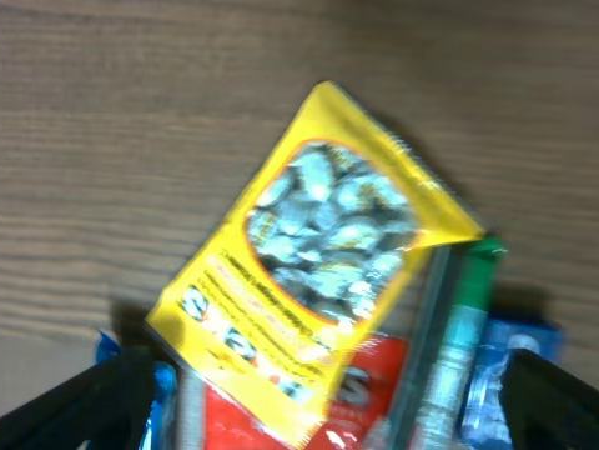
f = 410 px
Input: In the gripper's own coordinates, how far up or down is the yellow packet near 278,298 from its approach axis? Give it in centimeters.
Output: In the gripper's own frame, the vertical correction needed to align with the yellow packet near 278,298 is 5.4 centimeters down.
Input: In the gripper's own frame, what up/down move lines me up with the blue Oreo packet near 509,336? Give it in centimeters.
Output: The gripper's vertical error to the blue Oreo packet near 509,336, expressed in its own frame, is 7.3 centimeters down.
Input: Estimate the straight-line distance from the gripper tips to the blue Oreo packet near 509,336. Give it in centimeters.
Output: The blue Oreo packet near 509,336 sits 15.3 centimeters from the gripper's fingertips.
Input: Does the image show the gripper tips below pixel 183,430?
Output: No.
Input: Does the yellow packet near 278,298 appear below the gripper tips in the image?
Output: No.
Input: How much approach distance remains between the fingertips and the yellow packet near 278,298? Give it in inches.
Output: The gripper's remaining advance to be level with the yellow packet near 278,298 is 4.0 inches.
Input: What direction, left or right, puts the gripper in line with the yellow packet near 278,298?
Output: Horizontally, the yellow packet near 278,298 is offset from the gripper to the left.
